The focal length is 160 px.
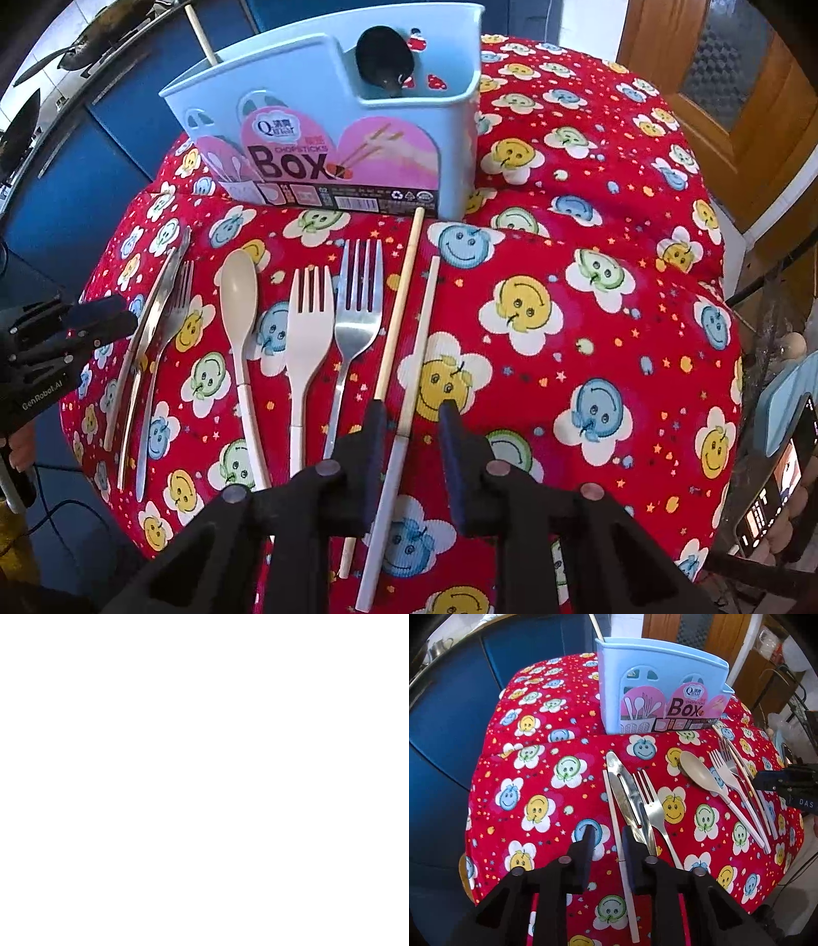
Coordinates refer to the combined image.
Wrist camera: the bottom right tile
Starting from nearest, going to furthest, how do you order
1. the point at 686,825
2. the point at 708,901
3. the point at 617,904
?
the point at 708,901 → the point at 617,904 → the point at 686,825

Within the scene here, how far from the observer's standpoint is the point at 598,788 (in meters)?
0.154

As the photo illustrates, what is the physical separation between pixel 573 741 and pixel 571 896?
0.167 m

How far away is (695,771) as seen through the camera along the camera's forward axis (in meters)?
0.153

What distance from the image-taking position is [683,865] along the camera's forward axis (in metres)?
0.124

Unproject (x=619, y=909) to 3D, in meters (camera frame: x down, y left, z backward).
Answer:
(0.108, -0.009, -0.111)

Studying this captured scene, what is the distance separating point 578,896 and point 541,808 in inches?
3.56

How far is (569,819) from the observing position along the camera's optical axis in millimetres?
142

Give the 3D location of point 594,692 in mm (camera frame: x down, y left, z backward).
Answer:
(-157, 26, -220)

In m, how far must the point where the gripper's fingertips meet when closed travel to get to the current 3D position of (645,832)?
0.033

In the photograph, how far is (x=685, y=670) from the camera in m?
0.111

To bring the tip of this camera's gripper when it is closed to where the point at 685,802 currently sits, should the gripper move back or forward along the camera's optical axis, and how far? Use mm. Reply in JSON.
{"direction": "forward", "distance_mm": 19}

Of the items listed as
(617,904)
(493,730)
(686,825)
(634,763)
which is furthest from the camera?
(493,730)

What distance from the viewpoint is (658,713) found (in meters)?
0.162

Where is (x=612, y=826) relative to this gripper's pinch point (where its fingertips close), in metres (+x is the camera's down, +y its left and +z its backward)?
(0.000, -0.002, -0.010)

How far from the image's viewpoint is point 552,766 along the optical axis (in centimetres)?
16.4

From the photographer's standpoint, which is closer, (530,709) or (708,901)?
(708,901)

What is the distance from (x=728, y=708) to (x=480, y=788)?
45.2 cm

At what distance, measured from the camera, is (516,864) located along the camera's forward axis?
4.78 inches

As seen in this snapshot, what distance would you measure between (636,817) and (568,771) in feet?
0.275

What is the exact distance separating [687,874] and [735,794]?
15.3 centimetres

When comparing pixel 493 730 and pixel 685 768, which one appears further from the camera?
pixel 493 730

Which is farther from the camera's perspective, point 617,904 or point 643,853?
point 617,904

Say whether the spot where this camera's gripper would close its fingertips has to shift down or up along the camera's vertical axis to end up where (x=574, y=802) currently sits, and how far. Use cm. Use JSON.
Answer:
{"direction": "up", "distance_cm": 2.2}

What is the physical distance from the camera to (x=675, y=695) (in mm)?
139

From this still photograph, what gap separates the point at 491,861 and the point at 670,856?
0.597ft

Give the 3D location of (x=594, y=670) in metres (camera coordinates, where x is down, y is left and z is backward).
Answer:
(-0.239, 0.032, -0.254)
